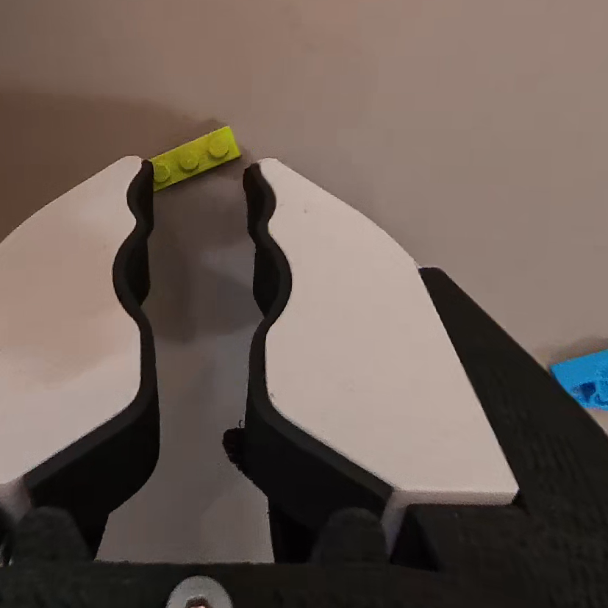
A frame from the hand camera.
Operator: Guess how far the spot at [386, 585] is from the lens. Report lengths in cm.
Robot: 5.9 cm
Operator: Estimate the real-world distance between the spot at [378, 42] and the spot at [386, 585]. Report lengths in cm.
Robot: 11.4 cm
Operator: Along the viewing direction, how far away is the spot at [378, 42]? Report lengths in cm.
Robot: 13.4 cm
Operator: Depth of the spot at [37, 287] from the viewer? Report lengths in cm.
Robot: 8.6 cm
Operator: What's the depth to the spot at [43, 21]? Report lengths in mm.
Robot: 132 mm
